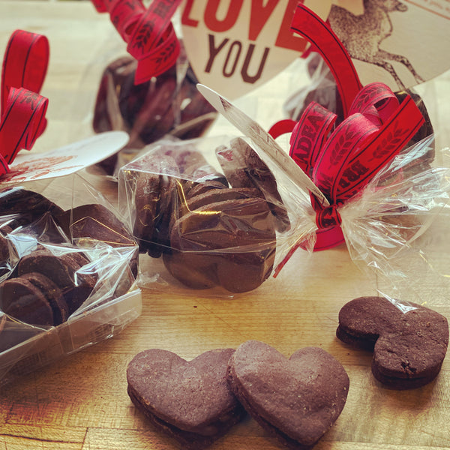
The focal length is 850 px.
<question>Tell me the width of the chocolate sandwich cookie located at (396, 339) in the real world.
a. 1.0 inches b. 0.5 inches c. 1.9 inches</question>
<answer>c</answer>
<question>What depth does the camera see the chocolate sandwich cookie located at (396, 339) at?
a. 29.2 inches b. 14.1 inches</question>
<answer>b</answer>
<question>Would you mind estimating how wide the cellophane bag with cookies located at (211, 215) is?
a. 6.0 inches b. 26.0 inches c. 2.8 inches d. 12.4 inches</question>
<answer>c</answer>
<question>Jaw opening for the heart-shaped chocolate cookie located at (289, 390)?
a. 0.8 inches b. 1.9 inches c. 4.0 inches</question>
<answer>b</answer>
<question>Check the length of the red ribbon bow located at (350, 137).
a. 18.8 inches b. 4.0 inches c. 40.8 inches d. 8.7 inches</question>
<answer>b</answer>
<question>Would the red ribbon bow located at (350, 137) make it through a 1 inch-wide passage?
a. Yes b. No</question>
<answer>b</answer>
